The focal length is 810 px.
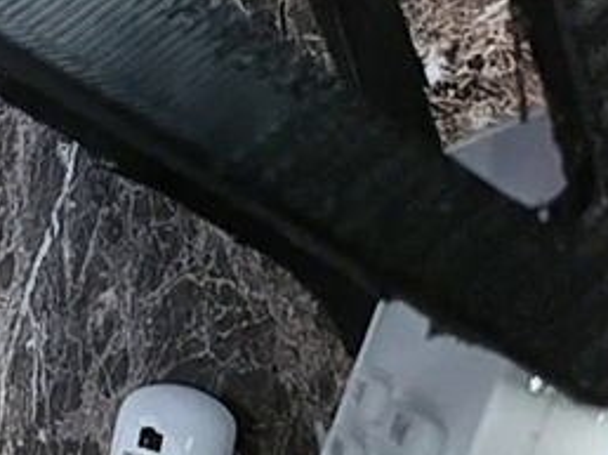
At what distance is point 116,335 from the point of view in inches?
11.80

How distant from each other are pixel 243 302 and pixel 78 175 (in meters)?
0.106

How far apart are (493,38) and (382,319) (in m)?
0.182

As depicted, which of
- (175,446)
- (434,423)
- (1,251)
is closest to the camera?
(434,423)

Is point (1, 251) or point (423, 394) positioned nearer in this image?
point (423, 394)

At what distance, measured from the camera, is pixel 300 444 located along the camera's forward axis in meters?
0.251

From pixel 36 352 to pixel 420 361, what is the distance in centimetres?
27.3

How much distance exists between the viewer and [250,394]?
264mm

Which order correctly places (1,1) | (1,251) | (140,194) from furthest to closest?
1. (1,251)
2. (140,194)
3. (1,1)

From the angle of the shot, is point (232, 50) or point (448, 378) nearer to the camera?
point (232, 50)

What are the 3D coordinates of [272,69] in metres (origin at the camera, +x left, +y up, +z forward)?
(0.002, 0.010, 0.050)

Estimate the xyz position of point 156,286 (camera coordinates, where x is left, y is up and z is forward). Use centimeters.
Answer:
(5.5, -2.2, 29.6)

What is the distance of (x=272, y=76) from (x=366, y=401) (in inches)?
1.88

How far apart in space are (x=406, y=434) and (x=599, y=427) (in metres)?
0.019

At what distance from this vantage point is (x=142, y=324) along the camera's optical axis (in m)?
0.295

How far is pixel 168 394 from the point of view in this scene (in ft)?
0.862

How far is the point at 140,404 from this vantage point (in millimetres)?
264

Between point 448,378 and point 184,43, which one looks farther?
point 448,378

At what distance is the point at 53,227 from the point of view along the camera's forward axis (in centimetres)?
33.3

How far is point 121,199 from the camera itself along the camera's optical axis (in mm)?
316

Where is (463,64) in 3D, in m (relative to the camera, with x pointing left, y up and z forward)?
(-0.051, 0.053, 0.255)

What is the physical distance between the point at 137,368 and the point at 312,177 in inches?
9.96

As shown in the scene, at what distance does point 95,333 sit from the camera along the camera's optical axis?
1.004 ft
